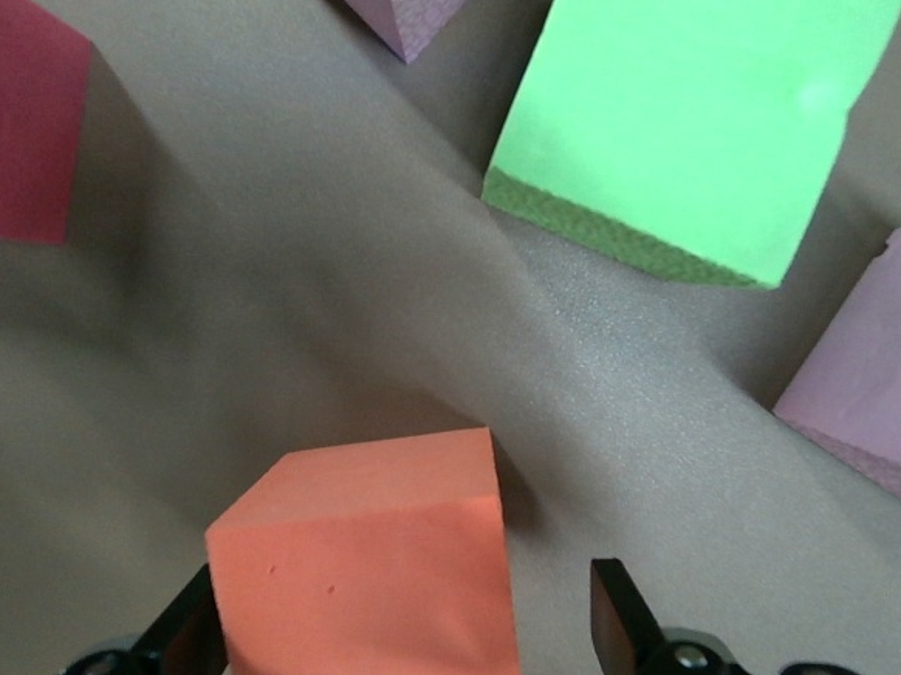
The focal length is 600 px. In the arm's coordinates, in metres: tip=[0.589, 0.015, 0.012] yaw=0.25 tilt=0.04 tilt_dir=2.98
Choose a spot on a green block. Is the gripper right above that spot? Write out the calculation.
Green block: at (674, 135)
Going straight down, the gripper lands at: (416, 569)
Gap right in the image ≈ 0.053 m
Gap up in the image ≈ 0.103 m
Image right, in the arm's axes = (cos(yaw), sin(yaw)) = (cos(0.25), sin(0.25)) = (0.969, 0.247)
Image up, in the arm's axes = (-sin(yaw), cos(yaw)) = (-0.247, 0.969)
Move = gap right · image right + gap up · image up = 0.053 · (0.969, 0.247) + 0.103 · (-0.247, 0.969) = (0.026, 0.113) m
Goal = tip + move = (0.589, 0.015) + (0.026, 0.113) = (0.615, 0.128) m
Length of the move = √(0.026² + 0.113²) = 0.116 m
Lined up (within 0.02 m)? 0.116 ≥ 0.02, so no
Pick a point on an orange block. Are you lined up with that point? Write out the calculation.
Orange block: at (361, 576)
Going straight down, the gripper lands at: (416, 569)
Gap right in the image ≈ -0.006 m
Gap up in the image ≈ 0.020 m
Image right, in the arm's axes = (cos(yaw), sin(yaw)) = (cos(0.25), sin(0.25)) = (0.969, 0.247)
Image up, in the arm's axes = (-sin(yaw), cos(yaw)) = (-0.247, 0.969)
Move = gap right · image right + gap up · image up = -0.006 · (0.969, 0.247) + 0.020 · (-0.247, 0.969) = (-0.011, 0.018) m
Goal = tip + move = (0.589, 0.015) + (-0.011, 0.018) = (0.578, 0.033) m
Length of the move = √((-0.011)² + 0.018²) = 0.021 m
Lined up (within 0.02 m)? 0.021 ≥ 0.02, so no
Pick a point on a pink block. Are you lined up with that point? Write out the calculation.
Pink block: at (23, 61)
Going straight down, the gripper lands at: (416, 569)
Gap right in the image ≈ -0.095 m
Gap up in the image ≈ 0.135 m
Image right, in the arm's axes = (cos(yaw), sin(yaw)) = (cos(0.25), sin(0.25)) = (0.969, 0.247)
Image up, in the arm's axes = (-sin(yaw), cos(yaw)) = (-0.247, 0.969)
Move = gap right · image right + gap up · image up = -0.095 · (0.969, 0.247) + 0.135 · (-0.247, 0.969) = (-0.125, 0.107) m
Goal = tip + move = (0.589, 0.015) + (-0.125, 0.107) = (0.464, 0.122) m
Length of the move = √((-0.125)² + 0.107²) = 0.165 m
Lined up (within 0.02 m)? 0.165 ≥ 0.02, so no
